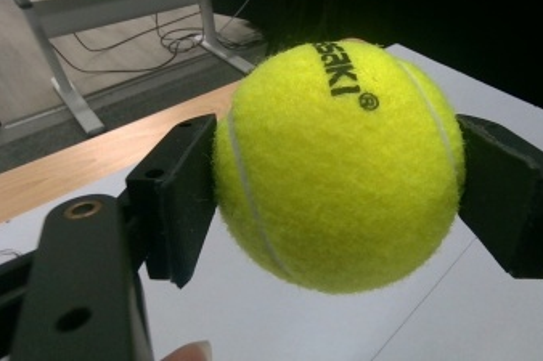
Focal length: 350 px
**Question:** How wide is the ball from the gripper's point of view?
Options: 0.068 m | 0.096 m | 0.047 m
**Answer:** 0.068 m

